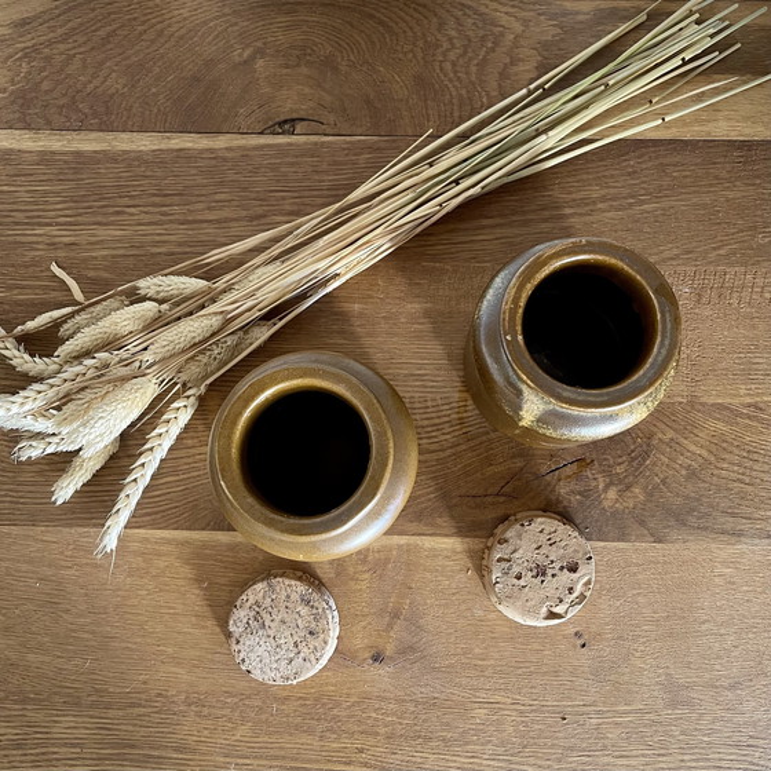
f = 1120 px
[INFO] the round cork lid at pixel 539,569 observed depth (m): 0.54
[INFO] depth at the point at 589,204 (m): 0.57
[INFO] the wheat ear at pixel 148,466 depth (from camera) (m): 0.52
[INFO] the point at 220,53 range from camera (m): 0.58
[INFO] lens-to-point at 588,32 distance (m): 0.58
